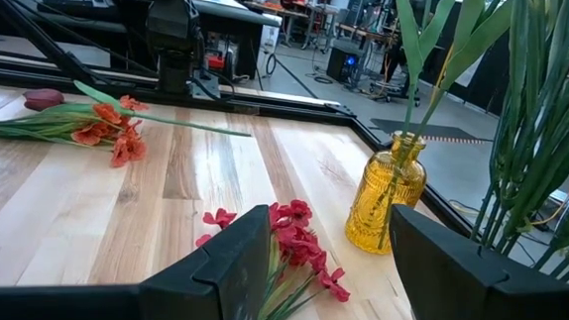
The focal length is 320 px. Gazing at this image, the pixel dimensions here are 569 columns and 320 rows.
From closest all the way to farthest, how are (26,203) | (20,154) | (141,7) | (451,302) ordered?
(451,302) → (26,203) → (20,154) → (141,7)

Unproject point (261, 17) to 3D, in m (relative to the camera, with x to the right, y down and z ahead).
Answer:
(-0.069, -0.433, 0.992)

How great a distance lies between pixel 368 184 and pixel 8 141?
1.395 feet

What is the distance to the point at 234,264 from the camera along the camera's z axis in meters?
0.066

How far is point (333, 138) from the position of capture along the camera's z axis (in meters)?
0.630

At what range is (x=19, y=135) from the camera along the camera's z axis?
0.401m

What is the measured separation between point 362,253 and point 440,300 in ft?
0.934

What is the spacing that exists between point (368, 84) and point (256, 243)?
15.824ft

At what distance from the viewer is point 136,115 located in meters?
0.456

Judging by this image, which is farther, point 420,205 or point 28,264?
point 420,205

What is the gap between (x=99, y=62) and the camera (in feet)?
2.555

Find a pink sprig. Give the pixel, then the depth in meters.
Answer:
(295,245), 0.274 meters

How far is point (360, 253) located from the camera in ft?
1.125

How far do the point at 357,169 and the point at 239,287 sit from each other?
1.563ft

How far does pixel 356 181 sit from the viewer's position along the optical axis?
486 millimetres

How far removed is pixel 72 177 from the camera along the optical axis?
363 mm

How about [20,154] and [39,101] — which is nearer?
[20,154]

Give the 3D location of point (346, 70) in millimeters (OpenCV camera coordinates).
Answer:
(882, -1259, 4546)
